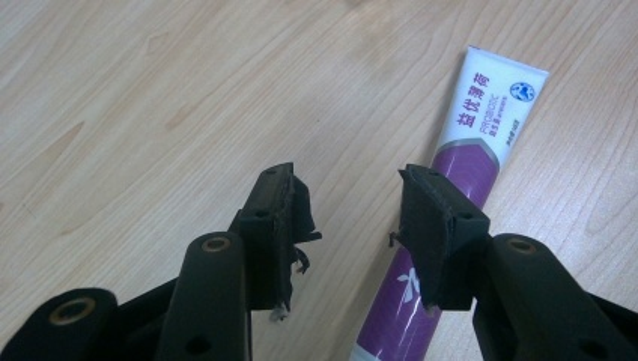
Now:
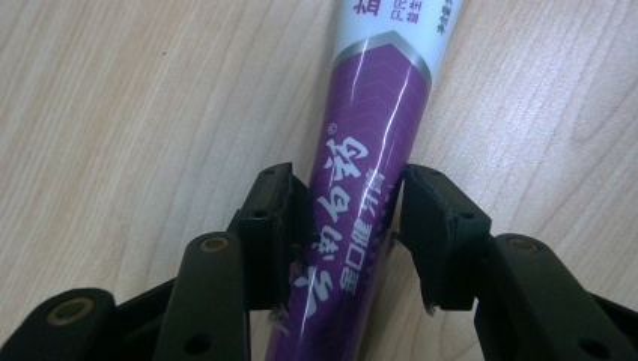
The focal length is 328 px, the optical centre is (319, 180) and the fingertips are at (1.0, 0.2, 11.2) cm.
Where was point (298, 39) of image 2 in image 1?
[405, 137]
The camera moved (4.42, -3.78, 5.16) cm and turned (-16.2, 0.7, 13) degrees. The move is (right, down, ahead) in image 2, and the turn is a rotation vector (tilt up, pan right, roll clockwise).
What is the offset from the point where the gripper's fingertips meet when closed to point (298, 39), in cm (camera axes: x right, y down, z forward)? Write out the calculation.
In image 1: (405, 137)
Lens distortion: small
Without the rotation = (405, 137) rotated by (16.2, -0.7, -13) degrees = (384, 17)
Disparity in x = 384 − 298 = 86 px
Pixels from centre = 384 − 319 = 65 px
Depth = (focal length × move right − pixels from centre × move ahead) / disparity = (328 × 4.42 − 65 × 5.16) / 86 = (1449.76 − 335.4) / 86 = 1114.36 / 86 = 13.0 cm
Right of the camera = (x − centre x) × depth / focal length = (298 − 319) × 13.0 / 328 = -0.8 cm
Down from the camera = (y − centre y) × depth / focal length = (39 − 180) × 13.0 / 328 = -5.6 cm
Offset = (right, down, depth) − fingertips = (-0.8, -5.6, 13.0) − (1.0, 0.2, 11.2) = (-1.8, -5.8, 1.8) cm
Between the fingers? no
